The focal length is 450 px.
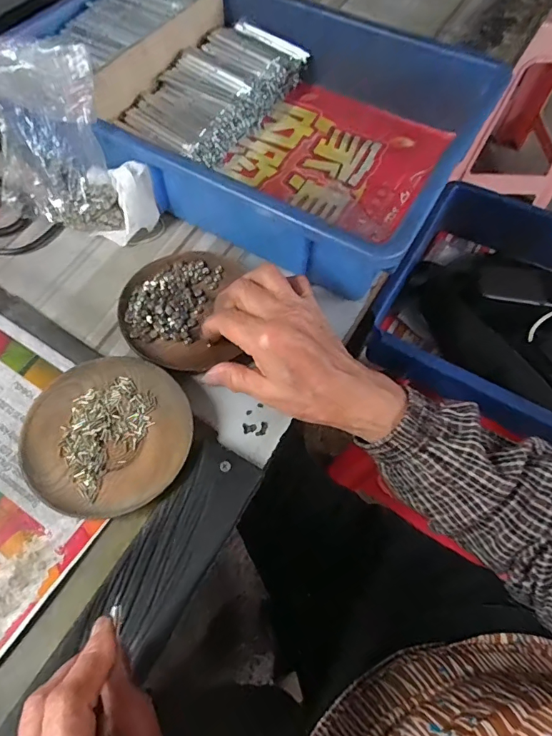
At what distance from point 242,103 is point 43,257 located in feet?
0.824

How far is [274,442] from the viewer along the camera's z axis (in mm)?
331

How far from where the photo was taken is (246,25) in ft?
1.717

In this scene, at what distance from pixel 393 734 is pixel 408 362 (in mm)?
329

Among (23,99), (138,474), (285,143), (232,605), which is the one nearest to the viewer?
(138,474)

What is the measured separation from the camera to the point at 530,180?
1.380 m

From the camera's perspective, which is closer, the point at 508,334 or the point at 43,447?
the point at 43,447

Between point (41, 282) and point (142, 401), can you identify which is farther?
point (41, 282)

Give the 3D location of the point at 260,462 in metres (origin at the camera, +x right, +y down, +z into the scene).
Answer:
(-0.012, 0.068, 0.321)

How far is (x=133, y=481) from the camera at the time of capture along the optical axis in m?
0.296

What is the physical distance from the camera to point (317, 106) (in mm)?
534

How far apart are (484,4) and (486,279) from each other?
404 millimetres

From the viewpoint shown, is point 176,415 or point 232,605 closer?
point 176,415

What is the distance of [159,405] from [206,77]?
35.8 centimetres

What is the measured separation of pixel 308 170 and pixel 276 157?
0.125 feet

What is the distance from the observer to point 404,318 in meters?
0.592

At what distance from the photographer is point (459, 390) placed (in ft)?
1.607

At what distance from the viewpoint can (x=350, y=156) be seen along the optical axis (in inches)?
19.35

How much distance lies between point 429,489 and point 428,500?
1.1 cm

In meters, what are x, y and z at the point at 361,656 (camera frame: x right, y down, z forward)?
(0.098, 0.334, 0.518)

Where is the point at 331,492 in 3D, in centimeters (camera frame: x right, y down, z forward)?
(6.7, 15.5, 56.0)

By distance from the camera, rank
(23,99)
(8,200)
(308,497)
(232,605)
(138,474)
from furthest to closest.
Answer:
(232,605)
(308,497)
(8,200)
(23,99)
(138,474)

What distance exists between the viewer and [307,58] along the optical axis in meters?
0.516
